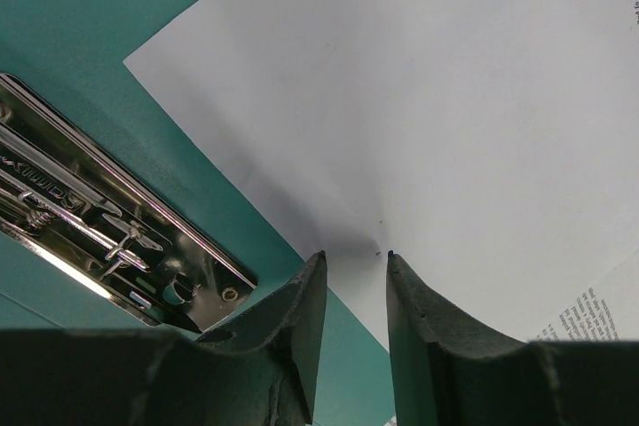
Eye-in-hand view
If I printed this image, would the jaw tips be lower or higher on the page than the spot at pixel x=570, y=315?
higher
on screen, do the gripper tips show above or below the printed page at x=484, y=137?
below
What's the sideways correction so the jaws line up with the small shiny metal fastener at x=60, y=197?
87 millimetres left
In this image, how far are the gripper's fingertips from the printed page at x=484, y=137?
~73 millimetres
